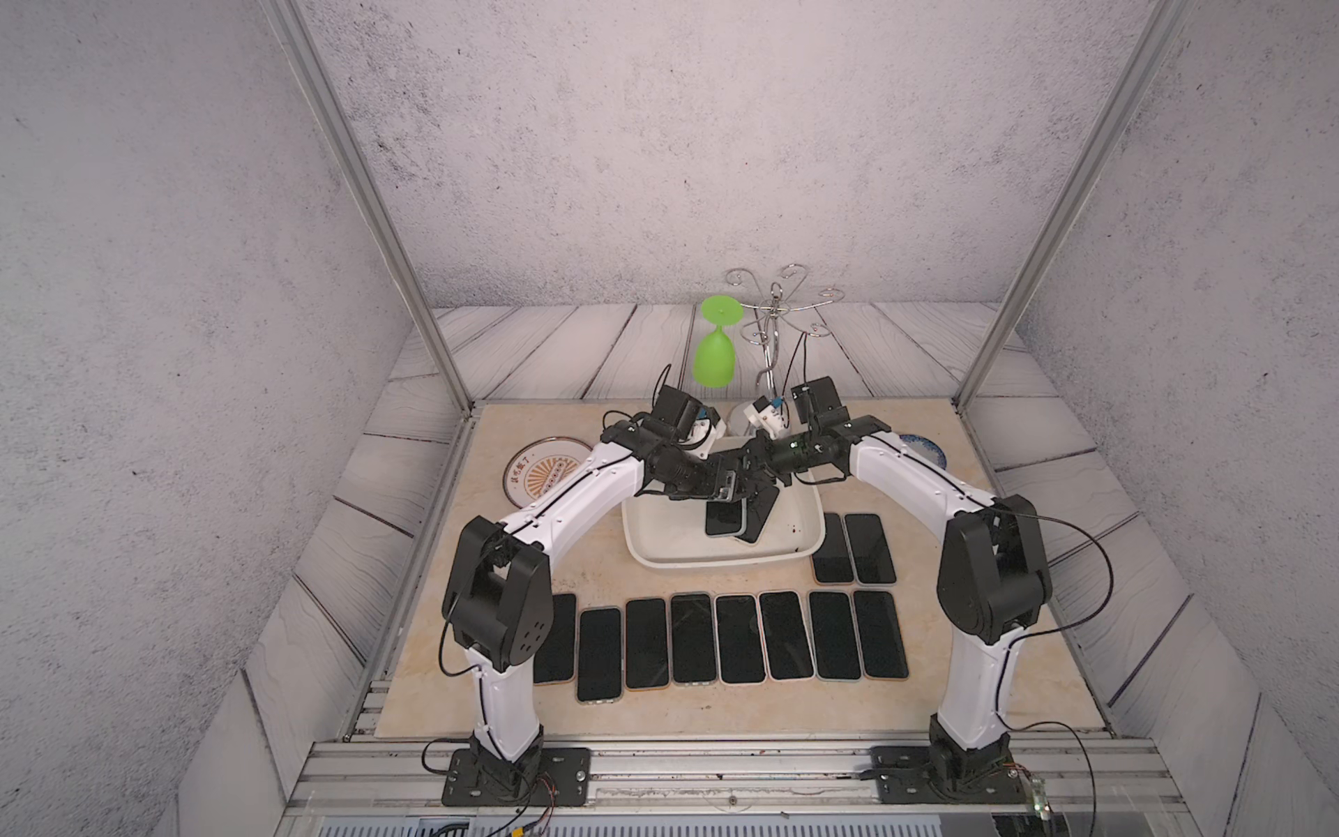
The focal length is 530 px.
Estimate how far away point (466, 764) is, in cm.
75.3
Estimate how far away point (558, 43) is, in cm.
75.1
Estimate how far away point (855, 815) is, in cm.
72.2
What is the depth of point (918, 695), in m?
0.82
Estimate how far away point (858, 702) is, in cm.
81.7
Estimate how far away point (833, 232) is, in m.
0.97
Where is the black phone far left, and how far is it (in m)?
(600, 637), 0.878 m
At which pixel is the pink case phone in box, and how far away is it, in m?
(866, 531), 1.006 m
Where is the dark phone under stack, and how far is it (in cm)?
(832, 563), 96.6 cm
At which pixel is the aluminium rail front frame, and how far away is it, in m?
(1083, 787), 0.748 m
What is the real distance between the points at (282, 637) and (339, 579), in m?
0.12
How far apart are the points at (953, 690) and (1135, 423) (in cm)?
51.7
